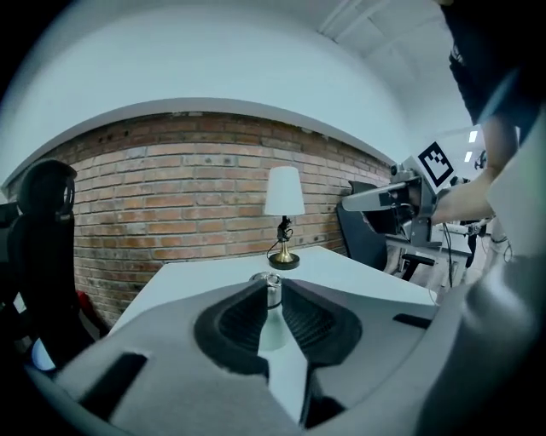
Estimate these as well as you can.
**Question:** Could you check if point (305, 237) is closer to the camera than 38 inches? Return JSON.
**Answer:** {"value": true}

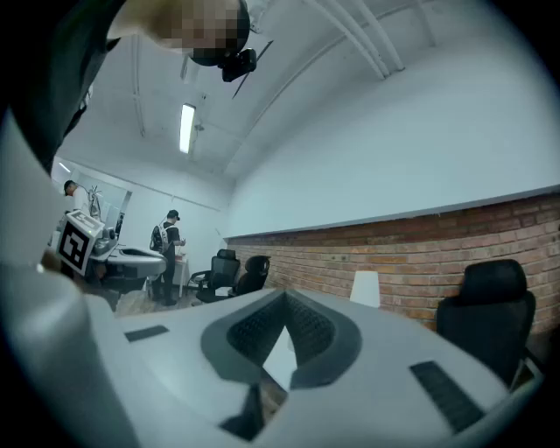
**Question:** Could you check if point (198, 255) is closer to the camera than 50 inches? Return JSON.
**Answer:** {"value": false}

